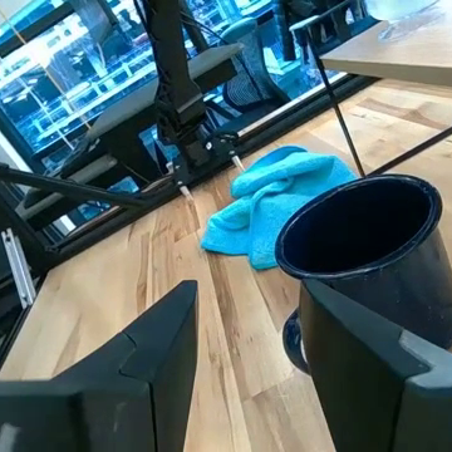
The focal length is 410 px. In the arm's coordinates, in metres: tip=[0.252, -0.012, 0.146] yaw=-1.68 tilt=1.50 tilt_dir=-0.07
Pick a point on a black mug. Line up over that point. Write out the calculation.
Black mug: pixel (359, 240)
Spot straight below the gripper: below the picture
Offset right in the picture ≈ 0.050 m
Offset up in the picture ≈ 0.178 m
Picture right, in the arm's axes = (cos(yaw), sin(yaw)) = (cos(-1.68), sin(-1.68)) = (-0.109, -0.994)
Picture up, in the arm's axes = (-sin(yaw), cos(yaw)) = (0.994, -0.109)
Move = offset right · picture right + offset up · picture up = 0.050 · (-0.109, -0.994) + 0.178 · (0.994, -0.109) = (0.171, -0.069) m
Target = tip + move = (0.252, -0.012) + (0.171, -0.069) = (0.423, -0.081) m
Distance to move = √(0.171² + (-0.069)²) = 0.184 m
Lined up already (within 0.02 m)? 0.184 ≥ 0.02, so no
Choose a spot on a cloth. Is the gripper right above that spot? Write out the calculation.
Cloth: pixel (295, 173)
Spot straight below the gripper: below the picture
Offset right in the picture ≈ 0.034 m
Offset up in the picture ≈ 0.397 m
Picture right, in the arm's axes = (cos(yaw), sin(yaw)) = (cos(-1.68), sin(-1.68)) = (-0.109, -0.994)
Picture up, in the arm's axes = (-sin(yaw), cos(yaw)) = (0.994, -0.109)
Move = offset right · picture right + offset up · picture up = 0.034 · (-0.109, -0.994) + 0.397 · (0.994, -0.109) = (0.391, -0.077) m
Target = tip + move = (0.252, -0.012) + (0.391, -0.077) = (0.643, -0.089) m
Distance to move = √(0.391² + (-0.077)²) = 0.399 m
Lined up (within 0.02 m)? 0.399 ≥ 0.02, so no
